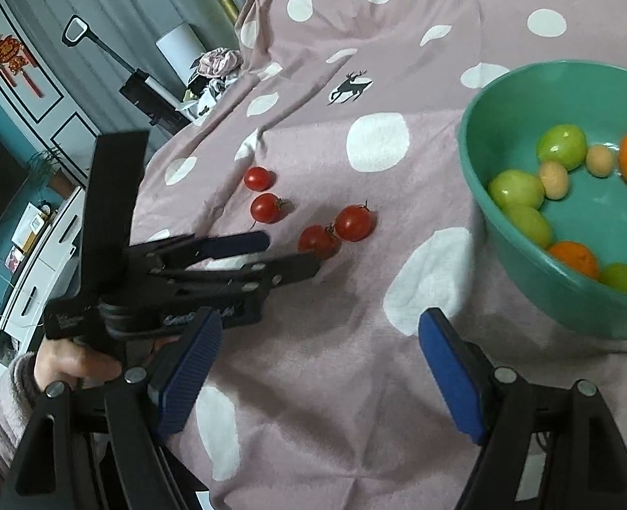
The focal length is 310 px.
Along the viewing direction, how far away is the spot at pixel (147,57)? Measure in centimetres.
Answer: 123.3 centimeters
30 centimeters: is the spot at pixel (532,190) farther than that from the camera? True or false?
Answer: false
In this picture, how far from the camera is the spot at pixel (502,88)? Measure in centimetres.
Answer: 16.5 centimeters
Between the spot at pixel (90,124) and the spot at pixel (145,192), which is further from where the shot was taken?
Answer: the spot at pixel (90,124)
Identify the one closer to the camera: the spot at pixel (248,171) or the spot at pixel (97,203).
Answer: the spot at pixel (97,203)
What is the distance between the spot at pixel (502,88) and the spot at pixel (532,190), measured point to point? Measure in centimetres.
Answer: 7.6 centimeters
